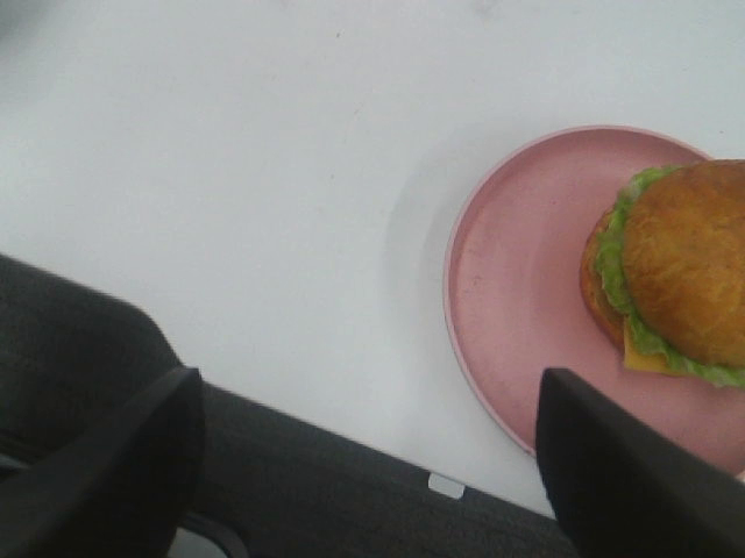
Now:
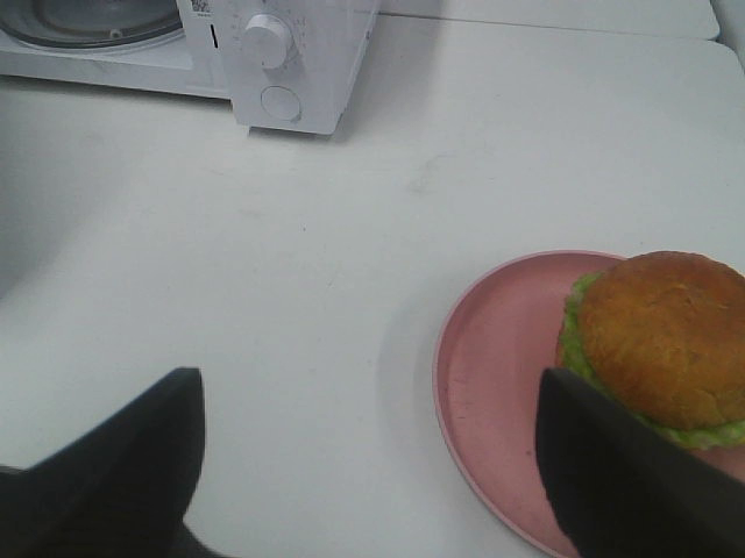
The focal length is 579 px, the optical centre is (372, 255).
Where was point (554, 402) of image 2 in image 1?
on the gripper
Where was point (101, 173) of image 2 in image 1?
out of view
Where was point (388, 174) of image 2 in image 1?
out of view
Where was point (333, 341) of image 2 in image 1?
[349, 181]
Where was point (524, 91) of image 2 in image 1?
out of view
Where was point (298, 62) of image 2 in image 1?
out of view
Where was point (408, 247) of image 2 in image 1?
[453, 87]
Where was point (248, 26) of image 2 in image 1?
out of view
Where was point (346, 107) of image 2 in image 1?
out of view
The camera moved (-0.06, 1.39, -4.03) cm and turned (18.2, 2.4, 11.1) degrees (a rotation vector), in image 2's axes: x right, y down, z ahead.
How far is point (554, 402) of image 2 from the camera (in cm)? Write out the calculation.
Match in image 1: it moves with the camera, so can't triangulate
Estimated depth: about 11.1 cm
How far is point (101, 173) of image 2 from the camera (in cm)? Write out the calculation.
Match in image 1: out of view, so can't triangulate
Estimated depth: about 50.6 cm
